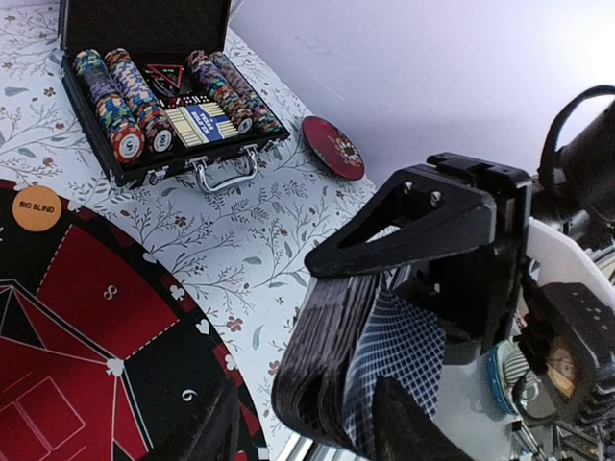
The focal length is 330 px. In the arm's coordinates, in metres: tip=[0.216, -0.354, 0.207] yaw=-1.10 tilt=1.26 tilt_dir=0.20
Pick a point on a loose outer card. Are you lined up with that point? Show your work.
Loose outer card: pixel (404, 351)
Where the gripper would land if lowered straight down: (305, 391)
Gap right in the image ≈ 0.038 m
Gap up in the image ≈ 0.018 m
Image right, in the arm's axes = (cos(yaw), sin(yaw)) = (cos(-1.10), sin(-1.10)) = (0.454, -0.891)
Image up, in the arm's axes = (-sin(yaw), cos(yaw)) = (0.891, 0.454)
Move = gap right × image right + gap up × image up = 0.038 × (0.454, -0.891) + 0.018 × (0.891, 0.454) = (0.033, -0.026) m
New position = tip + move = (0.216, -0.354) + (0.033, -0.026) = (0.249, -0.380) m
Distance to move = √(0.033² + (-0.026)²) = 0.042 m
Lined up (within 0.02 m)? 0.042 ≥ 0.02, so no
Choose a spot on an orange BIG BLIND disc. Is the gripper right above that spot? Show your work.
Orange BIG BLIND disc: pixel (37, 207)
Where the gripper would land if lowered straight down: (305, 391)
Gap right in the image ≈ -0.151 m
Gap up in the image ≈ 0.138 m
Image right, in the arm's axes = (cos(yaw), sin(yaw)) = (cos(-1.10), sin(-1.10)) = (0.454, -0.891)
Image up, in the arm's axes = (-sin(yaw), cos(yaw)) = (0.891, 0.454)
Move = gap right × image right + gap up × image up = -0.151 × (0.454, -0.891) + 0.138 × (0.891, 0.454) = (0.054, 0.197) m
New position = tip + move = (0.216, -0.354) + (0.054, 0.197) = (0.270, -0.157) m
Distance to move = √(0.054² + 0.197²) = 0.204 m
Lined up (within 0.02 m)? 0.204 ≥ 0.02, so no
